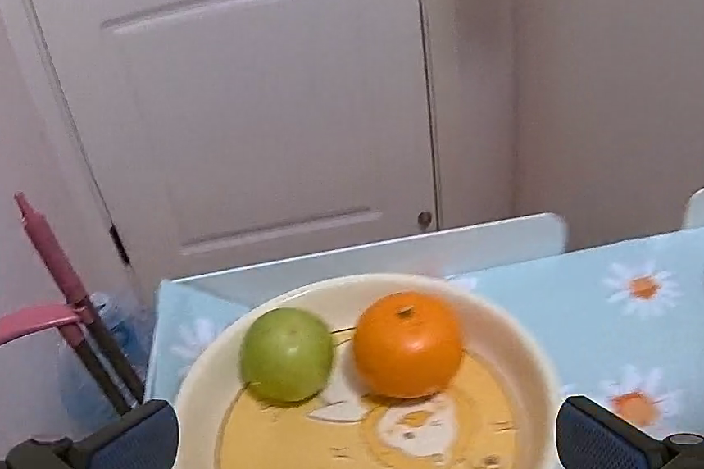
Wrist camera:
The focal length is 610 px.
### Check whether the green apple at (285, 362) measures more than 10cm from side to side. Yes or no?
No.

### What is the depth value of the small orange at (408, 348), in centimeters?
31.6cm.

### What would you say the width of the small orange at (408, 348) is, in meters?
0.059m.

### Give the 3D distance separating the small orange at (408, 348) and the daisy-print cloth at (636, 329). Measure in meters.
0.160m.

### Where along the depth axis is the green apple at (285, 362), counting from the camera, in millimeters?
323mm.

